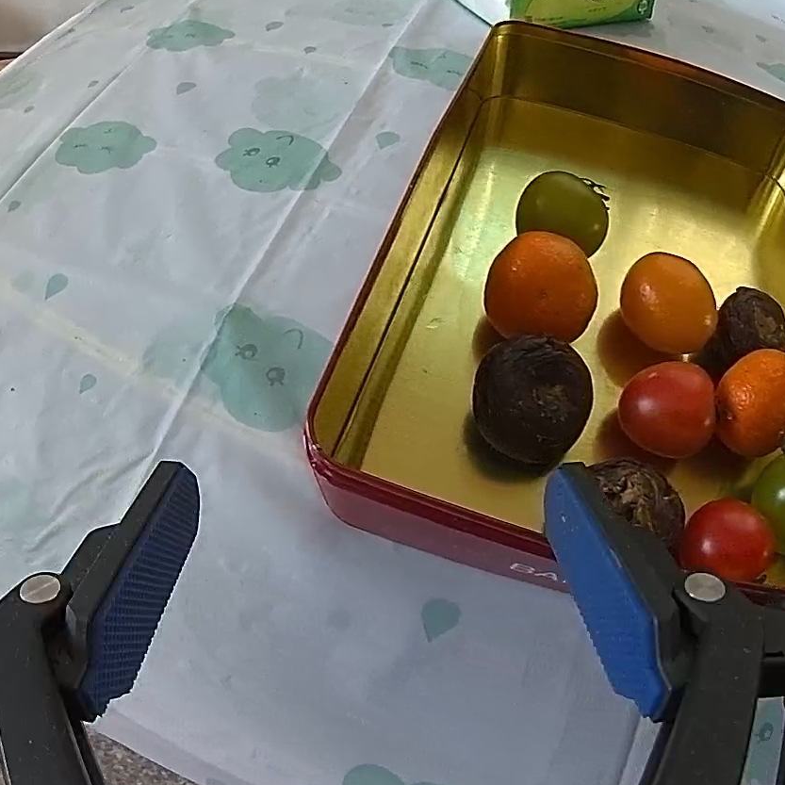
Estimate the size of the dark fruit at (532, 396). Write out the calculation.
True span ~ 3.9 cm
Edges: (524, 462), (540, 335)
Span in pixels = sqrt((540 - 524)**2 + (462 - 335)**2) = 128 px
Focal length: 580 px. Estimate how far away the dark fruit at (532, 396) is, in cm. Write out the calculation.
Depth = focal length * true span / span in pixels = 580 * 3.9 / 128 = 17.7 cm
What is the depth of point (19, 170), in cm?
28.8
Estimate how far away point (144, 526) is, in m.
0.087
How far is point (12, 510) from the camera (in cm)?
17.8
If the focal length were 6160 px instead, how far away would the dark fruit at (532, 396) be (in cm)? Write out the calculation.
Depth = focal length * true span / span in pixels = 6160 * 3.9 / 128 = 187.7 cm
